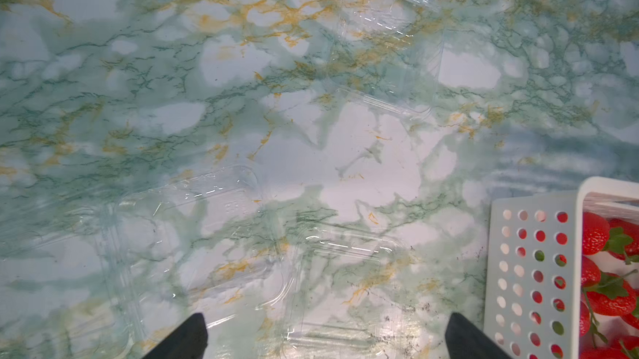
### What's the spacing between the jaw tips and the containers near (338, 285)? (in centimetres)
12.7 centimeters

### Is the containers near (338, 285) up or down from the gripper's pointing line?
down

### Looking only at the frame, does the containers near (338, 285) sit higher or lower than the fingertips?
higher

